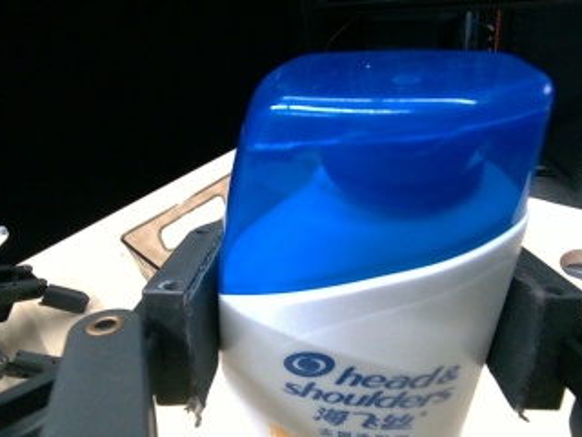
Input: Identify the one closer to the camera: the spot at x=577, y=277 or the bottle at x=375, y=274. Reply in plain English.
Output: The bottle at x=375, y=274 is closer.
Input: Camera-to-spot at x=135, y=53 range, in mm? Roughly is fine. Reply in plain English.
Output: Somewhere near 1010 millimetres.
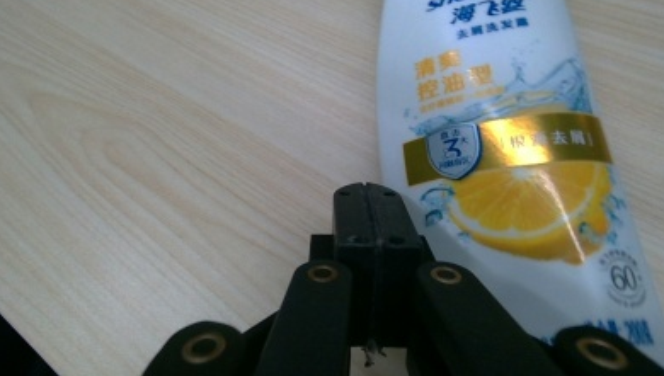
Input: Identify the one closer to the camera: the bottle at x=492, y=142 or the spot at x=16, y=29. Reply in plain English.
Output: The bottle at x=492, y=142 is closer.
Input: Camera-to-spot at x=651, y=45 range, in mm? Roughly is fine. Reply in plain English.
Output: Somewhere near 133 millimetres.
